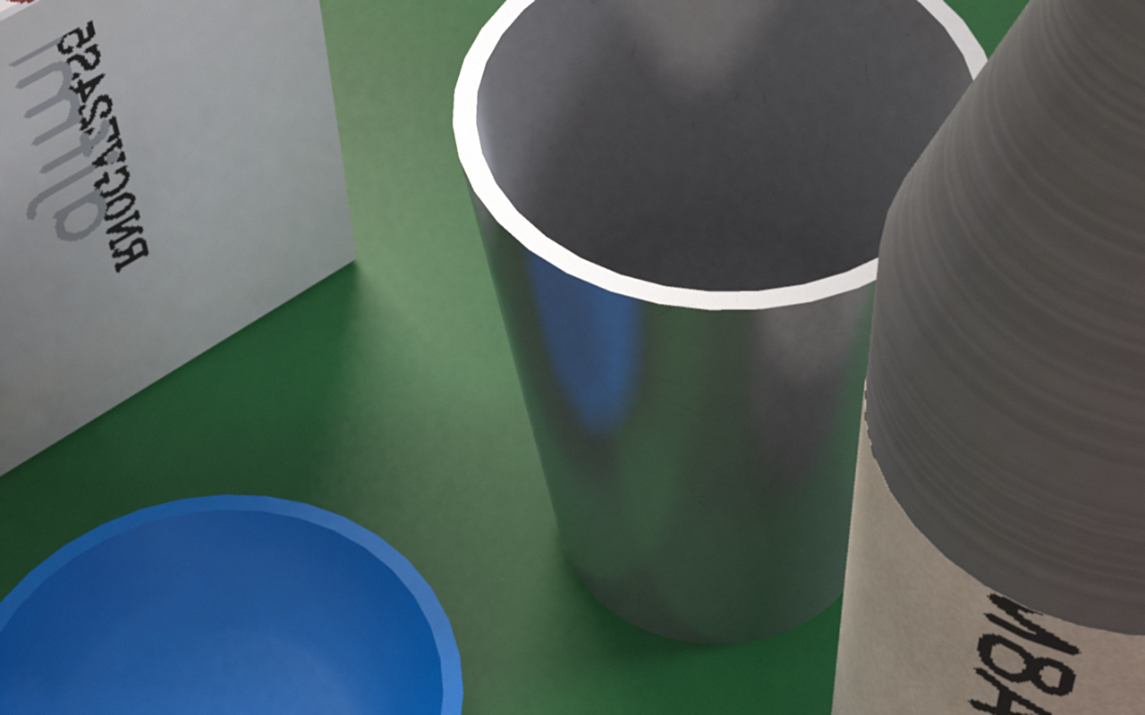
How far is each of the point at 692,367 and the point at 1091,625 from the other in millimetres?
83

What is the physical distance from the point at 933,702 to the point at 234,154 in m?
0.175

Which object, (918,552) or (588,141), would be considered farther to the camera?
(588,141)

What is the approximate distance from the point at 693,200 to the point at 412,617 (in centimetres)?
8.0

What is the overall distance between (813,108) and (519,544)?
0.089 metres

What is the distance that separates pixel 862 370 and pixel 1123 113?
0.115m

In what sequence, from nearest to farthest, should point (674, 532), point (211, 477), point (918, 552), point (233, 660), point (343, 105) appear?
1. point (918, 552)
2. point (674, 532)
3. point (233, 660)
4. point (211, 477)
5. point (343, 105)

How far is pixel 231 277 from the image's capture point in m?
0.424

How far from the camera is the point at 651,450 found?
34.3 cm

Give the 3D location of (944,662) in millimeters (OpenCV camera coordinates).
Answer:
(42, 34, 274)

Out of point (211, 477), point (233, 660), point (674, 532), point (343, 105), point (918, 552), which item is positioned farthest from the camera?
point (343, 105)

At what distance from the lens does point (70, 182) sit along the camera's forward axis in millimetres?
383

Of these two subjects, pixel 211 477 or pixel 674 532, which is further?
pixel 211 477

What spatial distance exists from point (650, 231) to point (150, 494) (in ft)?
0.319

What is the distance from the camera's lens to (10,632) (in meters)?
0.379

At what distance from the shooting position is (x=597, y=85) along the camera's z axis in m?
0.367

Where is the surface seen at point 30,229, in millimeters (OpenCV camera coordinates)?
(-86, -20, 384)

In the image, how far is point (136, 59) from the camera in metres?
0.377

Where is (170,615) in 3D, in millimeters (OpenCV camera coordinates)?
(-65, 42, 391)

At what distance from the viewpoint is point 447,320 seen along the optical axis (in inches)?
17.15

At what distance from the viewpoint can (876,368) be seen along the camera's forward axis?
0.262 metres

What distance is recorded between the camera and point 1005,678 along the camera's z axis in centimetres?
26.7
